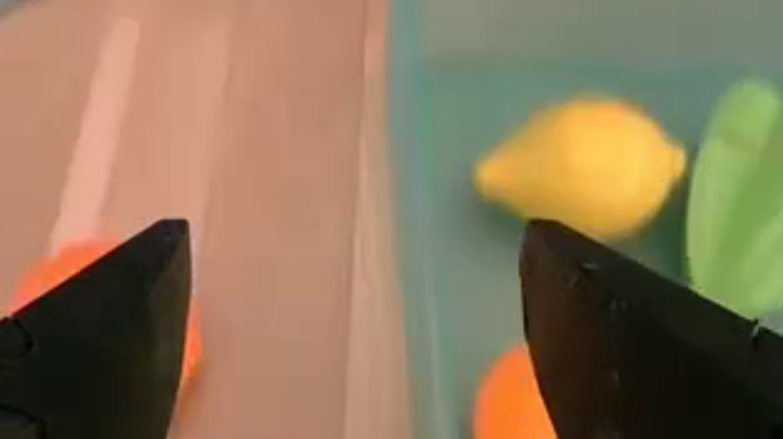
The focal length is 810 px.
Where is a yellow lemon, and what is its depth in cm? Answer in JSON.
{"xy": [587, 168], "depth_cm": 23.1}
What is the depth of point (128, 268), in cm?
8.7
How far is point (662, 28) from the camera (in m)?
0.291
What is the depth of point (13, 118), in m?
0.271
